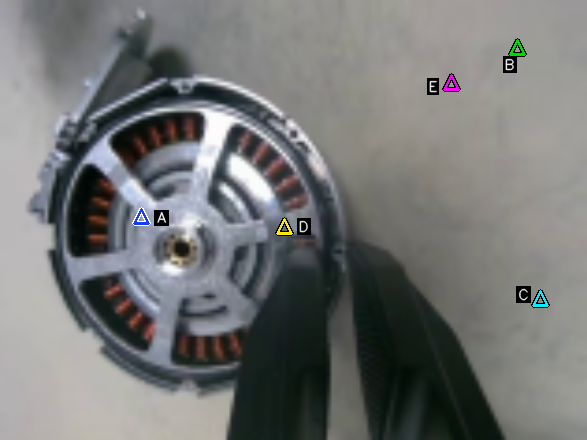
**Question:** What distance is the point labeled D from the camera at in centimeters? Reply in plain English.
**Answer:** Close to 10.1 centimetres.

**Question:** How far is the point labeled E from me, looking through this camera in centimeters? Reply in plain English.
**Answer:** Close to 10.0 centimetres.

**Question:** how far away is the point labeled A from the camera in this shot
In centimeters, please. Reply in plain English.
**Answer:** Roughly 10.1 centimetres from the viewpoint.

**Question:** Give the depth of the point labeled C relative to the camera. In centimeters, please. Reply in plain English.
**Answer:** 9.7 centimetres.

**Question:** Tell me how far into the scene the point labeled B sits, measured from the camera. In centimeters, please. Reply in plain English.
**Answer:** 9.1 centimetres, roughly.

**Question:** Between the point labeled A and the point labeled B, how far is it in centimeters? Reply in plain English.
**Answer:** ~10.9 centimetres

